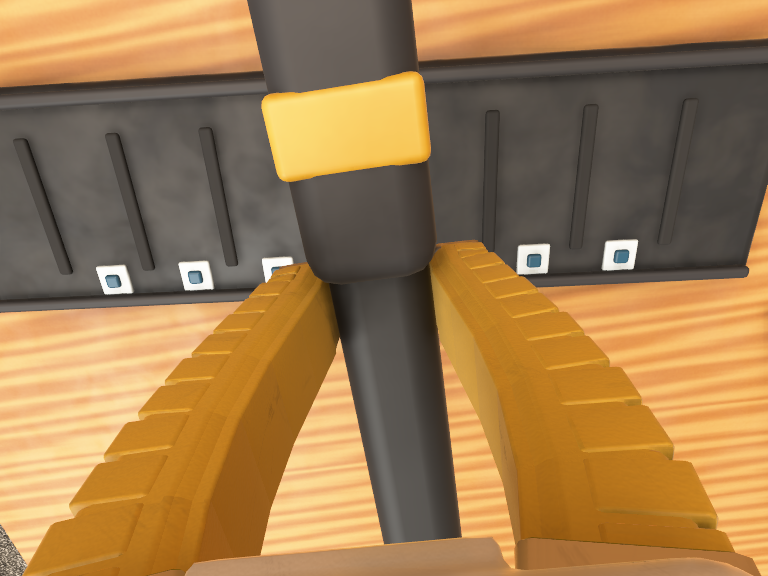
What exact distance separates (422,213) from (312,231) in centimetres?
3.1

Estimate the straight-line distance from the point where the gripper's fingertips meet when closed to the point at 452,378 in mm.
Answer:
213

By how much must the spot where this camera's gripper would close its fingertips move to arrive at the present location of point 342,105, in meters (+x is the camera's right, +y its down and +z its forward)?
(-0.010, -0.047, -0.052)

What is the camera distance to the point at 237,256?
12.05 inches

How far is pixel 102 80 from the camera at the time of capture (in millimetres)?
281

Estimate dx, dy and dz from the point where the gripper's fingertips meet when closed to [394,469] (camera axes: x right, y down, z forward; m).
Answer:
(0.004, 0.067, 0.012)

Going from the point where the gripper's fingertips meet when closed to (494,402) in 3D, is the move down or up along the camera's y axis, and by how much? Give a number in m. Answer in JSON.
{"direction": "down", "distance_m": 0.021}

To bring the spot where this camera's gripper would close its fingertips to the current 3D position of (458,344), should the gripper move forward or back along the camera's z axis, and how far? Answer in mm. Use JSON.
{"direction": "back", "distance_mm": 40}

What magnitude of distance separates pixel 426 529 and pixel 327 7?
185 mm

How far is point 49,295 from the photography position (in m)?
0.32

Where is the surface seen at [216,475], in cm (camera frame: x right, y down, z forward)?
(-2.8, 3.2, 8.1)

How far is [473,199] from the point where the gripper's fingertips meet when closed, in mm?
144

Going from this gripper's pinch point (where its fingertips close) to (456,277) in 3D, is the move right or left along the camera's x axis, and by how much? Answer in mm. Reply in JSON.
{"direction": "right", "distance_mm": 21}

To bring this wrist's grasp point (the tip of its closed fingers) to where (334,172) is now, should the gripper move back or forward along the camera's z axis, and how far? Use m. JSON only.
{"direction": "back", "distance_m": 0.044}

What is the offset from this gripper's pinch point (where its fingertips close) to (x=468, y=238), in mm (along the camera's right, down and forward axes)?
(53, -33, 131)

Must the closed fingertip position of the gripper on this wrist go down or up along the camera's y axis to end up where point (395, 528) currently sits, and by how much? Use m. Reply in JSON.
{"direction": "down", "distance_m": 0.096}

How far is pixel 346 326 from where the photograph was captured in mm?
159

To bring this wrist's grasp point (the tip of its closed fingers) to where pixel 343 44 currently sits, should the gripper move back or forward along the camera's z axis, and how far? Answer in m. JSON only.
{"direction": "back", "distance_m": 0.056}

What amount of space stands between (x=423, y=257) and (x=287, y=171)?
44 millimetres

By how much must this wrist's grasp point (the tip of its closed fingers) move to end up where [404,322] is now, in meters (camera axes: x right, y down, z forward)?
(0.007, 0.009, -0.013)
